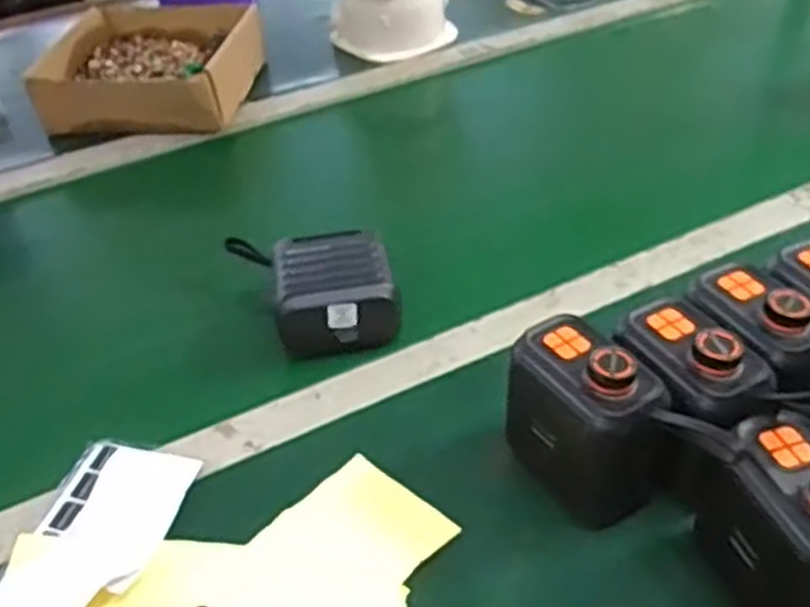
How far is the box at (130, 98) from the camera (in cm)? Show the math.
Endpoints: (25, 71), (261, 68)
Actual span ≈ 26.8 cm
Apparent span = sqrt((261 - 25)^2 + (71 - 68)^2) = 236 px
Focal length ≈ 830 px
Depth = focal length * actual span / apparent span = 830 * 26.8 / 236 = 94.3 cm
